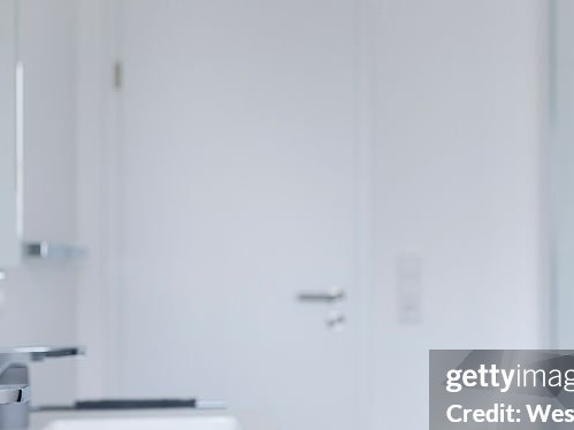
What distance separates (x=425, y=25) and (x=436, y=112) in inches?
10.8

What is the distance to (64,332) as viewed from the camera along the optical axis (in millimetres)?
2943

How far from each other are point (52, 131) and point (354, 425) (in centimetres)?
128

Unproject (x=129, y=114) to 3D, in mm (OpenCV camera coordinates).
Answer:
(-491, -313, 3164)

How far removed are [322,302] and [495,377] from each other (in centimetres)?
65

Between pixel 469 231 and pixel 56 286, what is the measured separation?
1.29 m

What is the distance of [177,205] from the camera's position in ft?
10.3

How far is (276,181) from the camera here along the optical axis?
10.3 feet

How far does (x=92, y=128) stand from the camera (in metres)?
3.15

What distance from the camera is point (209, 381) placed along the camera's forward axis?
3123 millimetres

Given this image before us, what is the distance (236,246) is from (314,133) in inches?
16.9

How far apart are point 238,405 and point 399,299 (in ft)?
1.98

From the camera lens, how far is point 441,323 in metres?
3.16

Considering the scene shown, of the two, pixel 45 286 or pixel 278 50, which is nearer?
pixel 45 286

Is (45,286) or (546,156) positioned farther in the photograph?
(546,156)

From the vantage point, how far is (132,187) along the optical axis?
10.4 feet

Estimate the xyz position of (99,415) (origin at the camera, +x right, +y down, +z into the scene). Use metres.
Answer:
(-0.37, 0.40, 2.00)

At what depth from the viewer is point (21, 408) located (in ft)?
6.02

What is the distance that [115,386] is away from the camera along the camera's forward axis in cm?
313

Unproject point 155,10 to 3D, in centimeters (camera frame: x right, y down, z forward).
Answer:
(-41, -63, 317)
